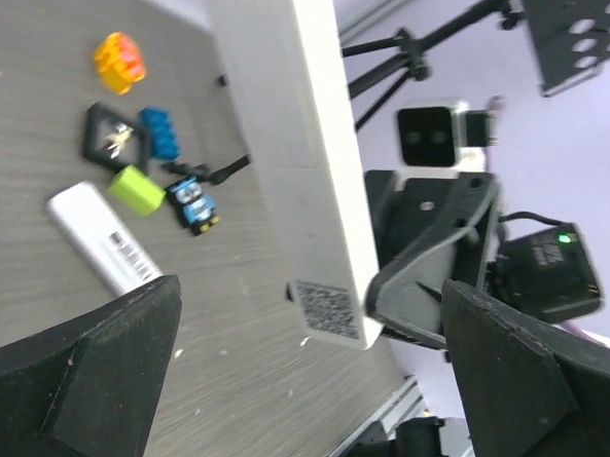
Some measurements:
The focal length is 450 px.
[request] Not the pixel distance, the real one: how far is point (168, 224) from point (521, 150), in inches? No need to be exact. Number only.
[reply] 25
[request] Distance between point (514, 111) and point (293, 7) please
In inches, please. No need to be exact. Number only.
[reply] 31
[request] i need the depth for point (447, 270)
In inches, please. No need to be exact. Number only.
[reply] 9
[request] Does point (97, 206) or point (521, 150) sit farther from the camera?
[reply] point (521, 150)
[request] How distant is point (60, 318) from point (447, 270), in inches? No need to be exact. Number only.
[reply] 13
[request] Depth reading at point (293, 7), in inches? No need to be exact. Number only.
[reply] 5
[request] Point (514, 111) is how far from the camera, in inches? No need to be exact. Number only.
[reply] 31
